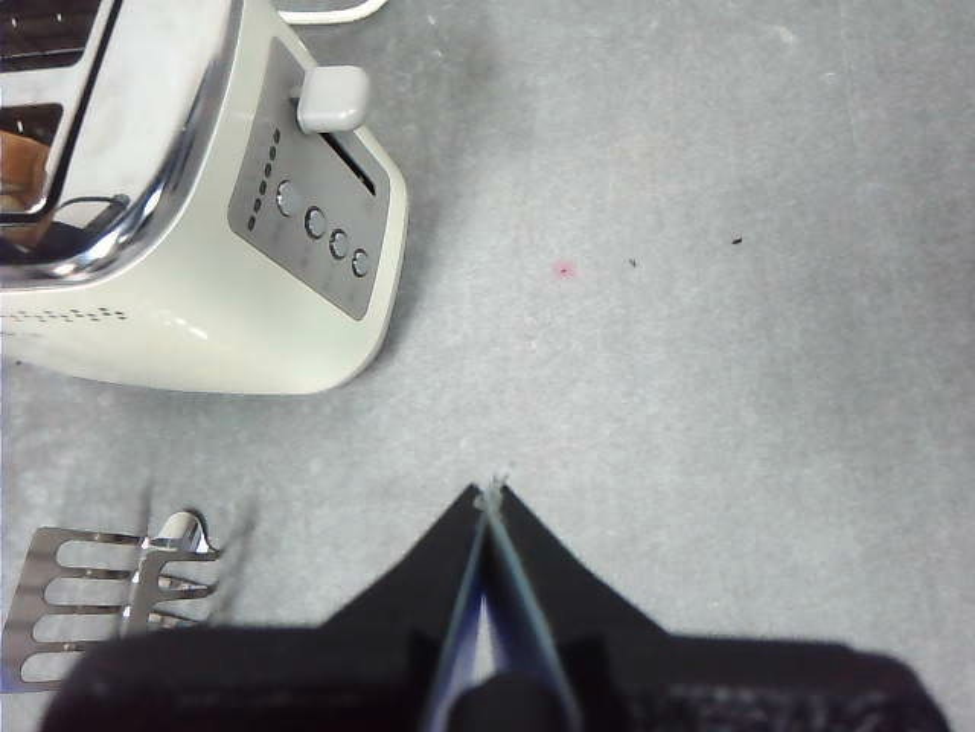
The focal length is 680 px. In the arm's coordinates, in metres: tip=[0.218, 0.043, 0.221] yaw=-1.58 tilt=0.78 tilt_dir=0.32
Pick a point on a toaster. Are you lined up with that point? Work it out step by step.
Toaster: pixel (204, 202)
Where the gripper would land if lowered straight down: (627, 568)
Offset right in the picture ≈ -0.117 m
Offset up in the picture ≈ 0.111 m
Picture right, in the arm's axes = (cos(yaw), sin(yaw)) = (cos(-1.58), sin(-1.58)) = (-0.009, -1.000)
Picture up, in the arm's axes = (-sin(yaw), cos(yaw)) = (1.000, -0.009)
Move = offset right × picture right + offset up × picture up = -0.117 × (-0.009, -1.000) + 0.111 × (1.000, -0.009) = (0.112, 0.116) m
Goal = tip + move = (0.218, 0.043) + (0.112, 0.116) = (0.330, 0.159) m
Length of the move = √(0.112² + 0.116²) = 0.161 m
Lined up (within 0.02 m)? 0.161 ≥ 0.02, so no
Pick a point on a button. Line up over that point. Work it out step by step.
Button: pixel (316, 224)
Where the gripper would land if lowered straight down: (627, 568)
Offset right in the picture ≈ -0.111 m
Offset up in the picture ≈ 0.135 m
Picture right, in the arm's axes = (cos(yaw), sin(yaw)) = (cos(-1.58), sin(-1.58)) = (-0.009, -1.000)
Picture up, in the arm's axes = (-sin(yaw), cos(yaw)) = (1.000, -0.009)
Move = offset right × picture right + offset up × picture up = -0.111 × (-0.009, -1.000) + 0.135 × (1.000, -0.009) = (0.136, 0.110) m
Goal = tip + move = (0.218, 0.043) + (0.136, 0.110) = (0.354, 0.153) m
Length of the move = √(0.136² + 0.110²) = 0.175 m
Already lined up (within 0.02 m)? 0.175 ≥ 0.02, so no
